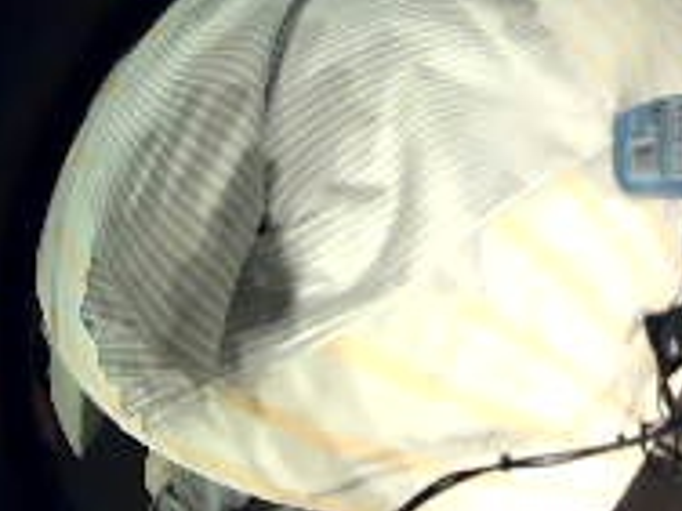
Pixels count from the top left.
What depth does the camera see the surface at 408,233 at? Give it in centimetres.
16.1 cm
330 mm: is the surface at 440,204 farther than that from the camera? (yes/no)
No
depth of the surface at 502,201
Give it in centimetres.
16.2 cm
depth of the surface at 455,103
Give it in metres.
0.161 m
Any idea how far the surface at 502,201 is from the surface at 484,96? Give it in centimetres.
7.6 cm
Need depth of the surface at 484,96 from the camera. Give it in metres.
0.161 m
